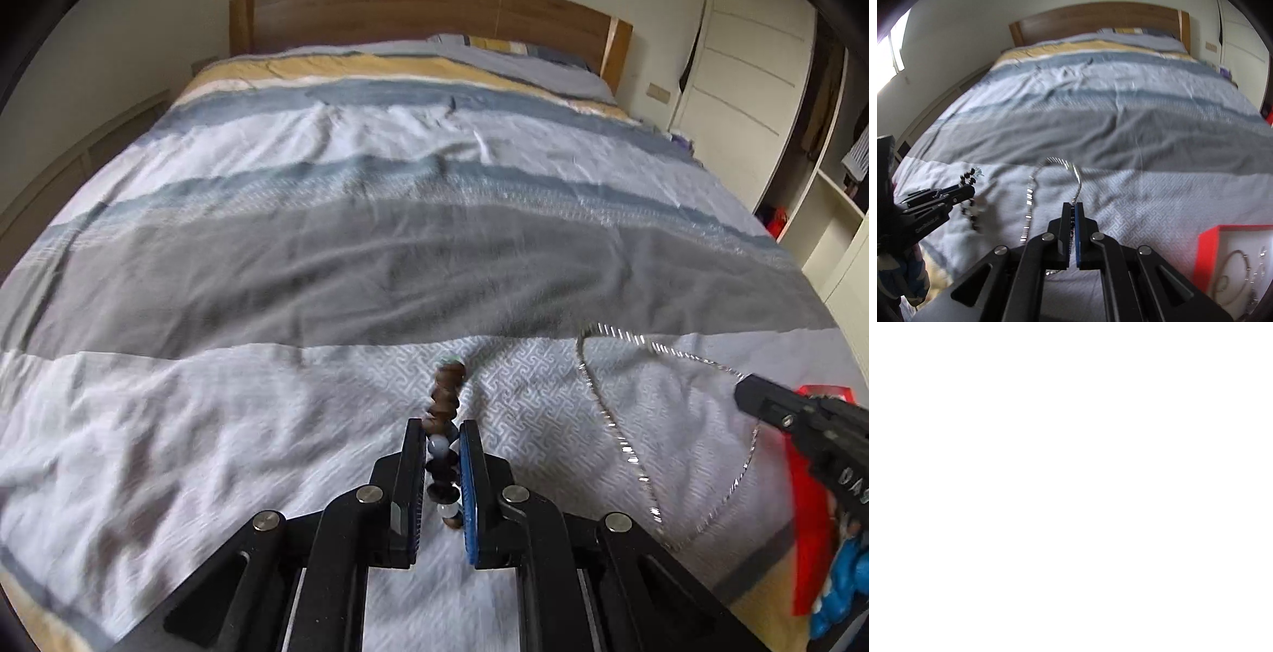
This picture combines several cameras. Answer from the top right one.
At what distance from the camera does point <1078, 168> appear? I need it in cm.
I'd say 20.0 cm.
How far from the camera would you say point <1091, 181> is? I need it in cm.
Its depth is about 18.4 cm.
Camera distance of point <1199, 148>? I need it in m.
It's about 0.177 m away.
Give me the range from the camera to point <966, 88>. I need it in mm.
The camera is 1213 mm from point <966, 88>.
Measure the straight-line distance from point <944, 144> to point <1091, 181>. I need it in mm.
It's about 444 mm.
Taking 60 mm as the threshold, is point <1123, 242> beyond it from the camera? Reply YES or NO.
YES.
